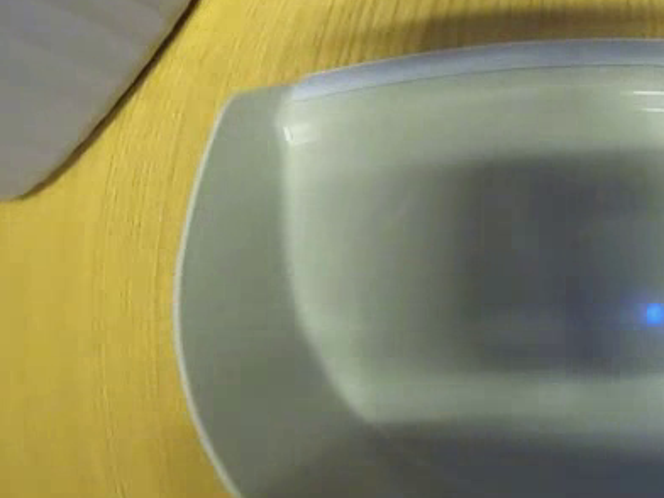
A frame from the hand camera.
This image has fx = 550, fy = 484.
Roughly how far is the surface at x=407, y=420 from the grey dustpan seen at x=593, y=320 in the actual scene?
Close to 2 inches.
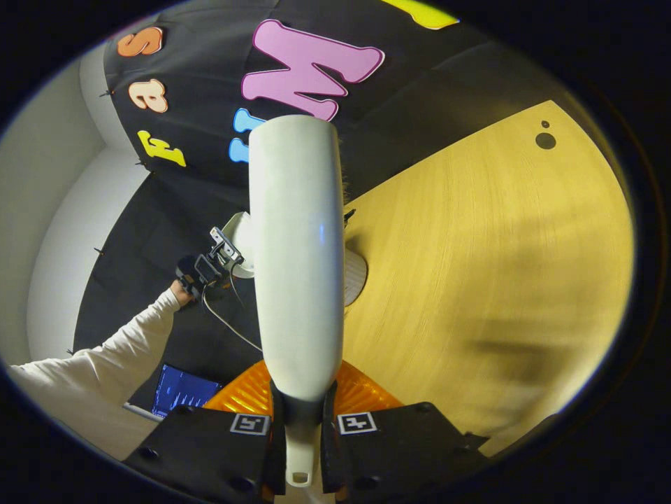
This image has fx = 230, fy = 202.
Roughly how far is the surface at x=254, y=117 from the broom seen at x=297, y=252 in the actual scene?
Close to 34 inches.
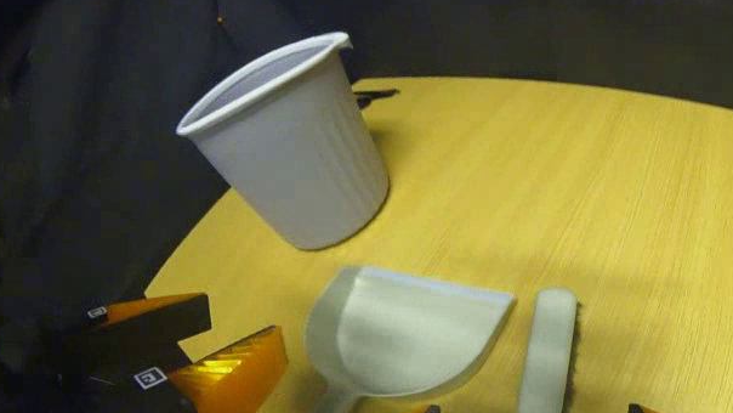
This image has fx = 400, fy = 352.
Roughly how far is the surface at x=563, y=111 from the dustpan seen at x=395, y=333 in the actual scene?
Close to 17 inches.
